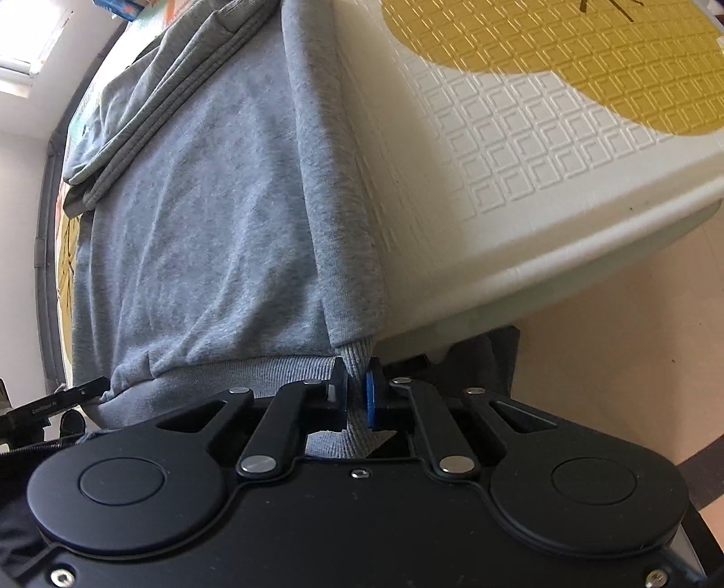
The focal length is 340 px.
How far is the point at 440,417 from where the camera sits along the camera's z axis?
76mm

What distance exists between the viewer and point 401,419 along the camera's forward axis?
0.092 meters

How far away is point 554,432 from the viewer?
0.205ft

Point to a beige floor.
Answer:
(624, 362)

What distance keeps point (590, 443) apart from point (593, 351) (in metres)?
0.145

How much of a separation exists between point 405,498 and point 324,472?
16mm

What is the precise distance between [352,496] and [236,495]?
0.020 m

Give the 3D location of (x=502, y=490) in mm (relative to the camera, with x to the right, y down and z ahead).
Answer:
(24, 34, 48)

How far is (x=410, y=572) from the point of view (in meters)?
0.034

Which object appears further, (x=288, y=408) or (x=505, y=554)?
(x=288, y=408)

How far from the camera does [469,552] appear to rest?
3.7 centimetres

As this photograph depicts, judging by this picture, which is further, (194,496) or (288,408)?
(288,408)

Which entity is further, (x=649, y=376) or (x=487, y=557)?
(x=649, y=376)

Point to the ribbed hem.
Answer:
[289, 364]

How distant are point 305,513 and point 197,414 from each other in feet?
0.151

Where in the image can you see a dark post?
[45, 253]

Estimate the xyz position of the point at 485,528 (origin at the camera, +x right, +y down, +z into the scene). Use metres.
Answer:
(0.019, 0.037, 0.041)

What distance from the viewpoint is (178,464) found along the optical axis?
2.05 inches

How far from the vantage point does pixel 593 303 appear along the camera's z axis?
169 millimetres

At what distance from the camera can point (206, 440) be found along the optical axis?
0.061m
